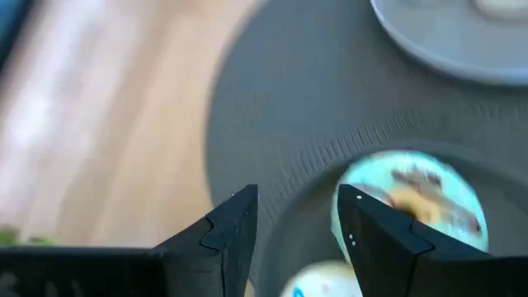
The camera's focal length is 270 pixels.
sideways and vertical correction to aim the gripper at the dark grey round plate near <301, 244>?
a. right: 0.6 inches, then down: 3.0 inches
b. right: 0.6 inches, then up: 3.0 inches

a

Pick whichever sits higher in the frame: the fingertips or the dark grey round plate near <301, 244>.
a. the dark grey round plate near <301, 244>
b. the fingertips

b

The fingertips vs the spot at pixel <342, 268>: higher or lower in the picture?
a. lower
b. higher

b

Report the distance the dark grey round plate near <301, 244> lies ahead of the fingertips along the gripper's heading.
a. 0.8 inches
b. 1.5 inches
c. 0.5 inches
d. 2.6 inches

d

